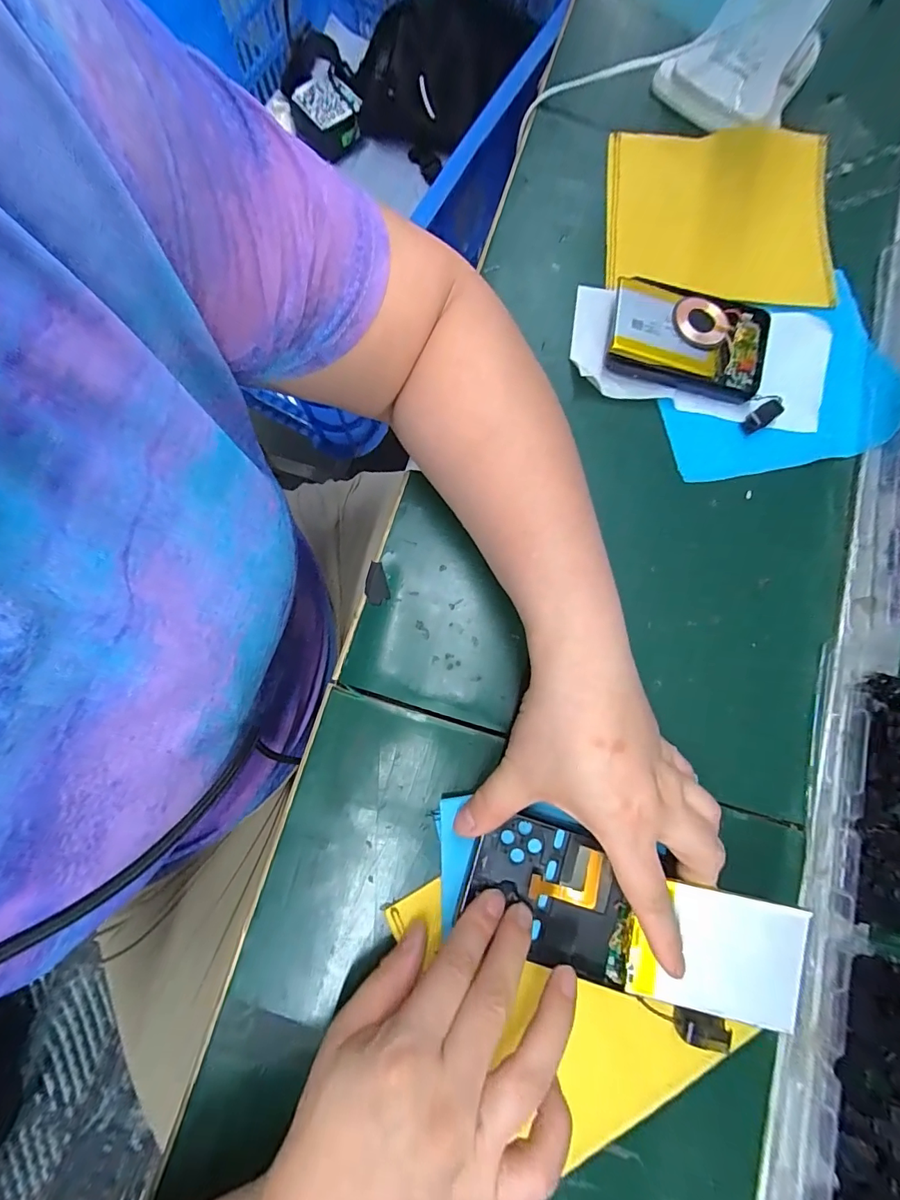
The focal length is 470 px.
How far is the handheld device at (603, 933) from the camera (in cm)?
25.0
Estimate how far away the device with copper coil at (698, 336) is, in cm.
32.8
